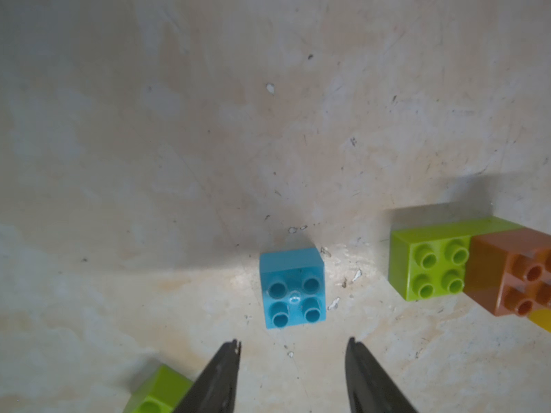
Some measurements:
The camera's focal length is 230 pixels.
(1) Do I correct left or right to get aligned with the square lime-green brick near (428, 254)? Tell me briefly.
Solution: The answer is right.
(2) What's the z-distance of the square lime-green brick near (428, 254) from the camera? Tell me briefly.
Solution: Maybe 11.0 cm.
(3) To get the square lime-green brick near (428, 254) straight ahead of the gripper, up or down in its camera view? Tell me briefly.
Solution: Needs to go up.
